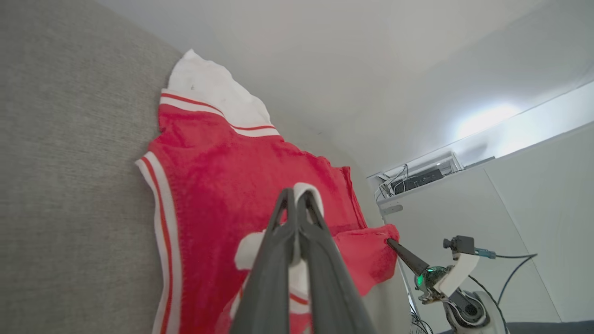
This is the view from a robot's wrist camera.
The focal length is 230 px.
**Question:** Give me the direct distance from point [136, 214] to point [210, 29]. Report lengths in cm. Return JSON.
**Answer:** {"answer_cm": 37.3}

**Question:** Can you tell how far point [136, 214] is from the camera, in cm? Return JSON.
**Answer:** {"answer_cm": 15.7}

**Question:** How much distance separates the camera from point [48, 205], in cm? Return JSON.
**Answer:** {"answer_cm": 12.4}

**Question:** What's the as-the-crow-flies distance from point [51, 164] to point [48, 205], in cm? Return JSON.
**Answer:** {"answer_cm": 2.5}

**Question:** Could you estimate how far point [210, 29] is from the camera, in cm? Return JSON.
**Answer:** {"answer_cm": 40.7}

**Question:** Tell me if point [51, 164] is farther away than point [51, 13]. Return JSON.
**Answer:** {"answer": false}

